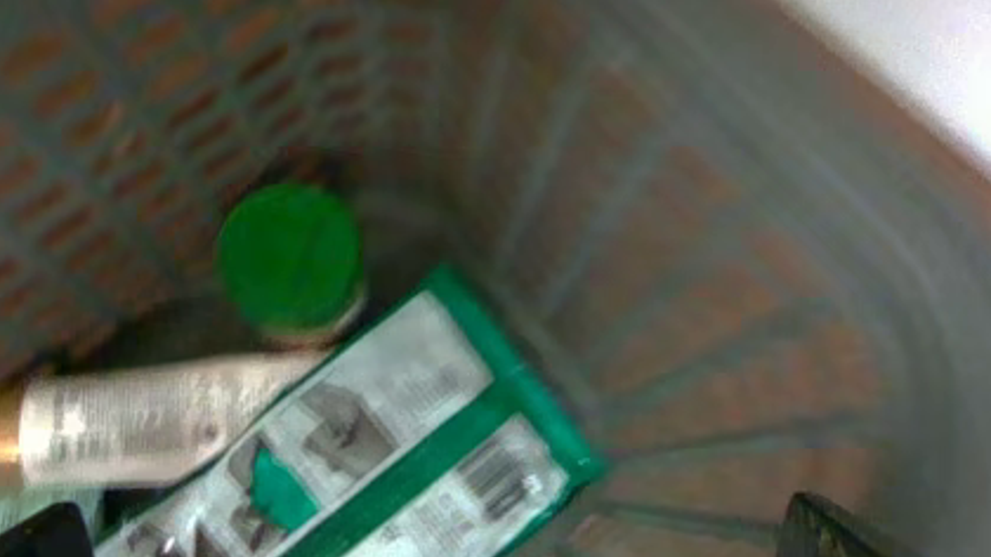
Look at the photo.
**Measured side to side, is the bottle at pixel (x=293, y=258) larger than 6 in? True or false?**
false

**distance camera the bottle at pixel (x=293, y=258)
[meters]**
About 0.364 m.

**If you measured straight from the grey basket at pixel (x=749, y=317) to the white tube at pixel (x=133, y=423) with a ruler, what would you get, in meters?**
Somewhere around 0.279 m.

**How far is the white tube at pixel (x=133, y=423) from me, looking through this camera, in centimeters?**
36.5 cm from the camera.

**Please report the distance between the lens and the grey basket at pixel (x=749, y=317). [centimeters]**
25.1 cm from the camera.

